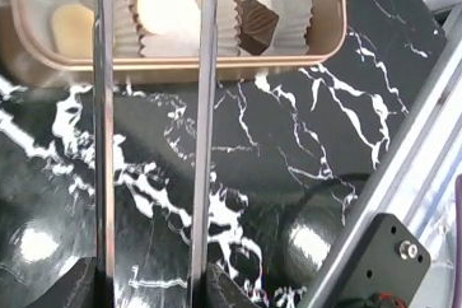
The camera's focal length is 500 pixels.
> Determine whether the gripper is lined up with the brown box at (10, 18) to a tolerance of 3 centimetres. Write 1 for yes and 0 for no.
0
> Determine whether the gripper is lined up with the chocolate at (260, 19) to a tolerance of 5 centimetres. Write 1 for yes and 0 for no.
0
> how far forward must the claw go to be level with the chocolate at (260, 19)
20.3 centimetres
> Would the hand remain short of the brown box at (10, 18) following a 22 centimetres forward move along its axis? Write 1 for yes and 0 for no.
0
